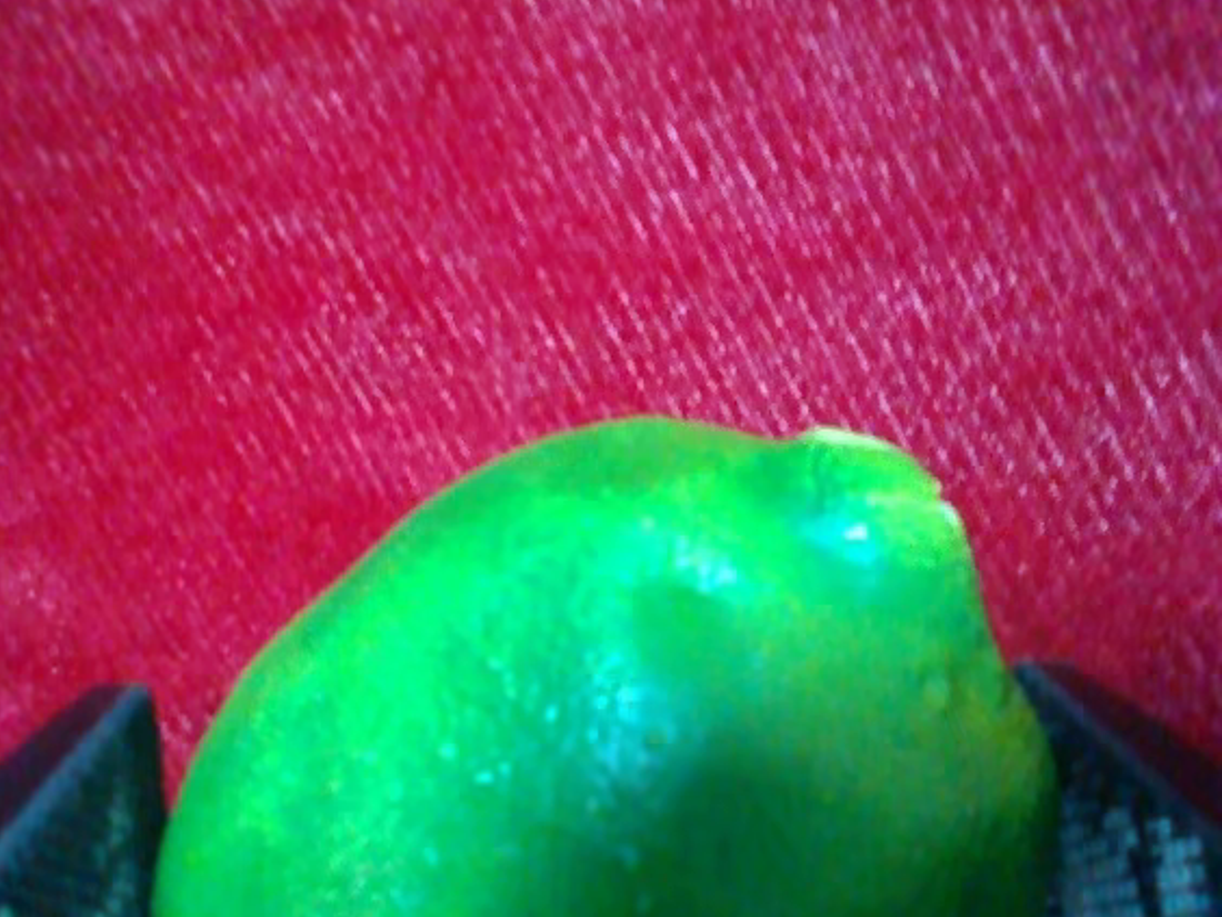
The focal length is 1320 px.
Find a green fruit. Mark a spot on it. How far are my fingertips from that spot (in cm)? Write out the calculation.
Where the fingertips would meet: at (561, 762), depth ≈ 12.0 cm
Green fruit: at (666, 686), depth ≈ 8.1 cm
Forward = object depth - fingertip depth = 8.1 - 12.0 = -3.9 cm
Right of the fingertips ≈ 0.6 cm
Down from the fingertips ≈ -1.4 cm
Straight-line distance = sqrt(forward^2 + right^2 + down^2) = sqrt((-3.9)^2 + 0.6^2 + (-1.4)^2) = 4.2 cm
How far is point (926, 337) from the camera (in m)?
0.135
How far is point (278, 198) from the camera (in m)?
0.139
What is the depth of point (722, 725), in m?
0.081
